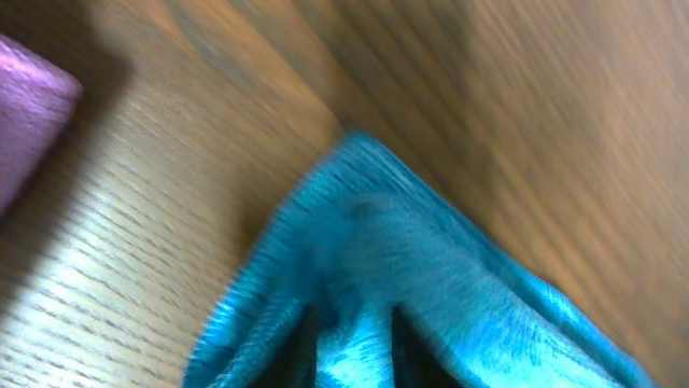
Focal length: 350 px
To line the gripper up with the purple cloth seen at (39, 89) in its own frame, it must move 6 centimeters up.
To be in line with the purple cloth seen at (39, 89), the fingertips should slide 7 centimeters to the left.
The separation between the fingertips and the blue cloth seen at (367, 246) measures 5 centimeters.
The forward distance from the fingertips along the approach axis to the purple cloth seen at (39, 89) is 1 centimeter.
